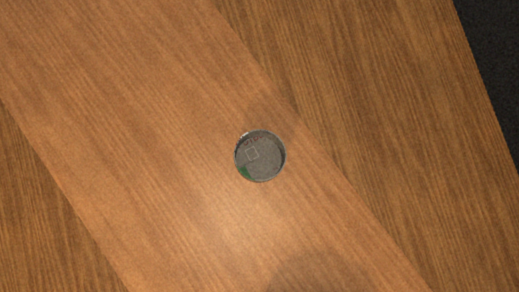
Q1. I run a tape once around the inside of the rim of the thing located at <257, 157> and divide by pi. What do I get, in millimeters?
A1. 52

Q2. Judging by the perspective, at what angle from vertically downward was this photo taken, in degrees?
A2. 15

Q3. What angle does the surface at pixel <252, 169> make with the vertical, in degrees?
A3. 90

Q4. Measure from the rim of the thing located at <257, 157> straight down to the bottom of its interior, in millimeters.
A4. 20

